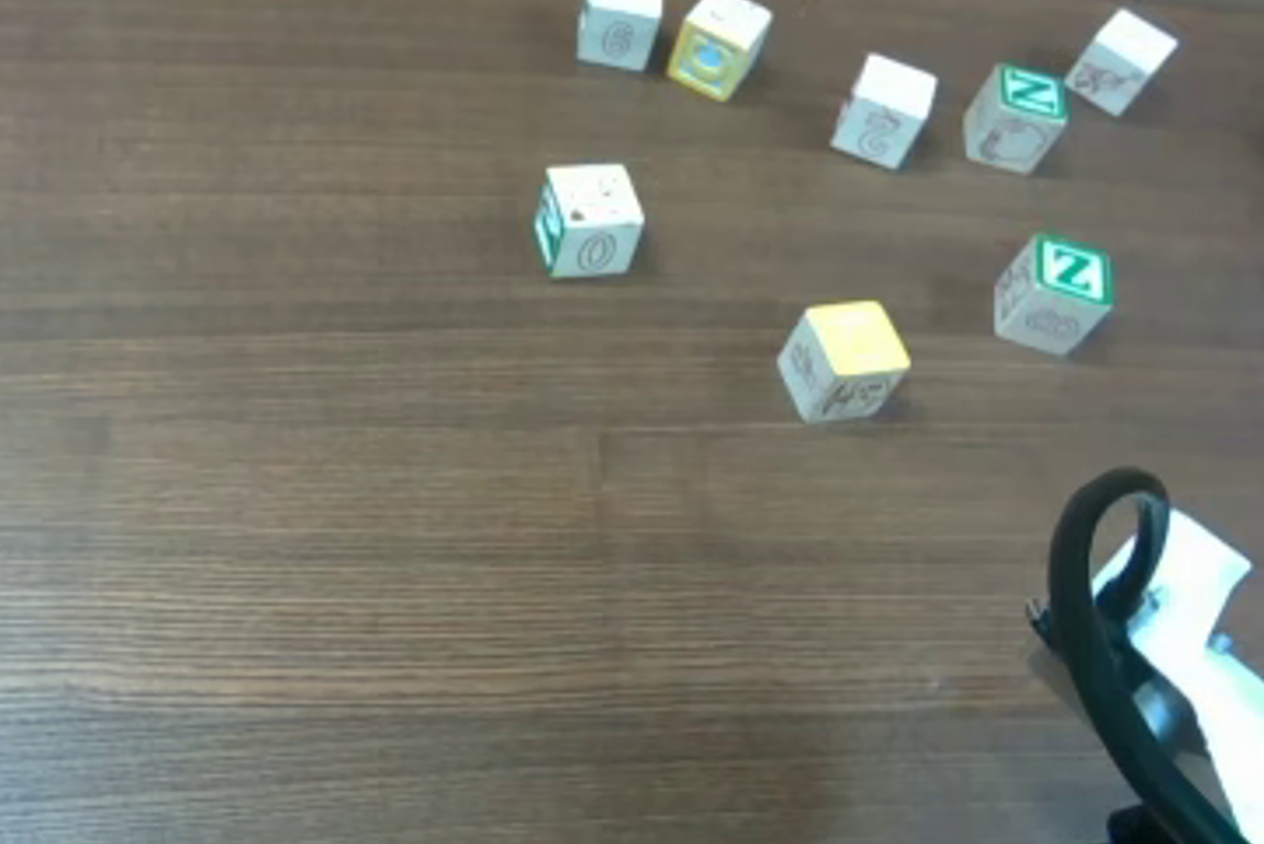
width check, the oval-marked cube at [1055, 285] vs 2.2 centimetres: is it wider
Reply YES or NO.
YES
